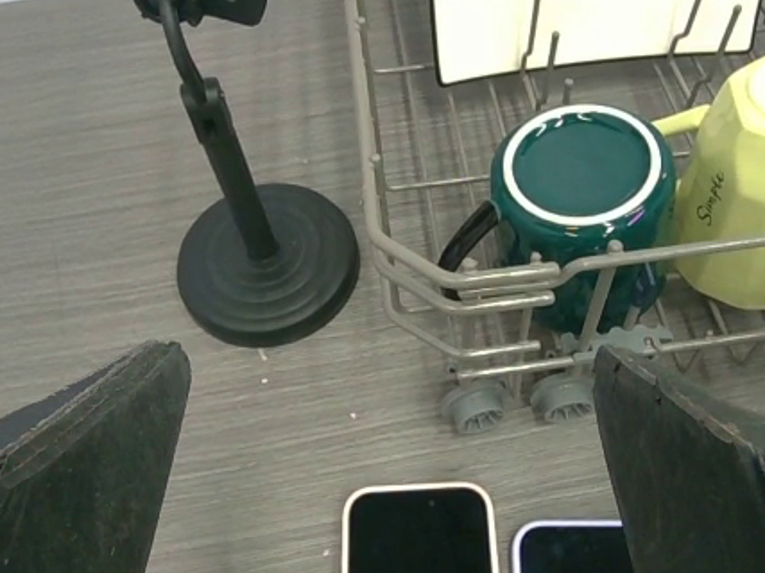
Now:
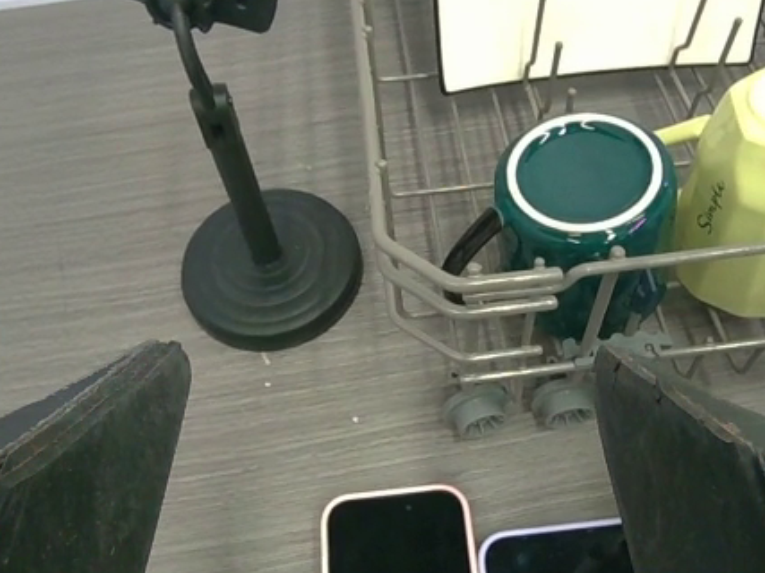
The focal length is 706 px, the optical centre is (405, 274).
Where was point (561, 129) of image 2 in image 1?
[558, 121]
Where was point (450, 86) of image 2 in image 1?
[446, 78]
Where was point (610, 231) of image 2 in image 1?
[608, 224]
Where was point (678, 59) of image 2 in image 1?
[677, 48]
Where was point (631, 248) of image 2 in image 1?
[629, 241]
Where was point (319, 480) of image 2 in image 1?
[317, 477]
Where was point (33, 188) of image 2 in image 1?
[27, 185]
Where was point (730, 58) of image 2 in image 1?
[729, 46]
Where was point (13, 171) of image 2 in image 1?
[7, 167]
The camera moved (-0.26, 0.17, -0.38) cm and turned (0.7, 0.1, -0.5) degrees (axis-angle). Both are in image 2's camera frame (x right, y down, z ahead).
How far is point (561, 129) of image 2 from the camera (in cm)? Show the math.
In image 1: (558, 121)
Lens distortion: small
With the camera's turn undone = (558, 121) rotated by (-0.7, -0.1, 0.5) degrees = (558, 131)
Disparity in x = 558 − 561 = -3 px, too small to triangulate
Estimated depth ≈ 32.9 cm
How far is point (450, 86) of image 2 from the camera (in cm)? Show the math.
In image 1: (446, 78)
Lens distortion: small
With the camera's turn undone = (446, 78) rotated by (-0.7, -0.1, 0.5) degrees = (446, 88)
Disparity in x = 446 − 450 = -4 px, too small to triangulate
Estimated depth ≈ 46.1 cm
